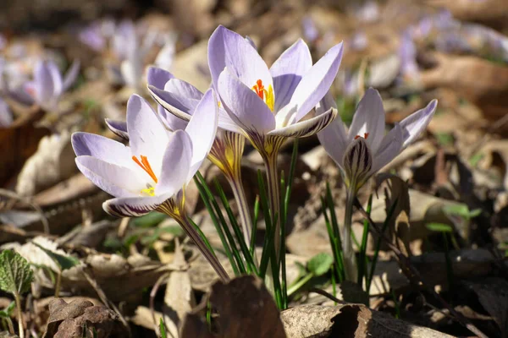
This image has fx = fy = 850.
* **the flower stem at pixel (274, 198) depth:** 33.2cm.
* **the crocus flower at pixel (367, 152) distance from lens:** 33.0cm.
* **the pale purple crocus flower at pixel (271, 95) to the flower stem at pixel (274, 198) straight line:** 4.0cm.
